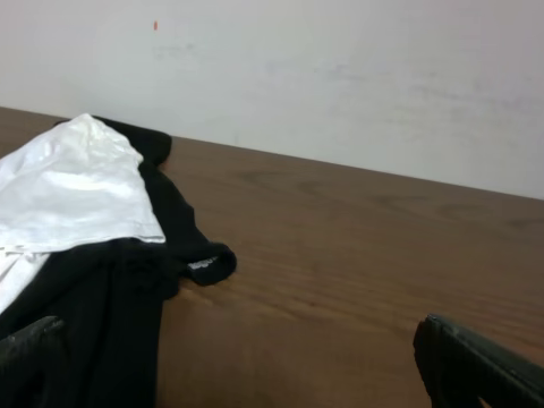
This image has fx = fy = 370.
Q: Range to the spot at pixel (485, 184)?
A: From the lens, the spot at pixel (485, 184) is about 65.2 centimetres away.
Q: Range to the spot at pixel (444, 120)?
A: From the lens, the spot at pixel (444, 120) is about 59.5 centimetres away.
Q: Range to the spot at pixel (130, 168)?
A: From the lens, the spot at pixel (130, 168) is about 42.9 centimetres away.
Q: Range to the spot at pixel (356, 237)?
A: From the lens, the spot at pixel (356, 237) is about 45.1 centimetres away.
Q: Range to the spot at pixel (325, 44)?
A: From the lens, the spot at pixel (325, 44) is about 53.9 centimetres away.
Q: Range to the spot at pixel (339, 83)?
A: From the lens, the spot at pixel (339, 83) is about 56.8 centimetres away.
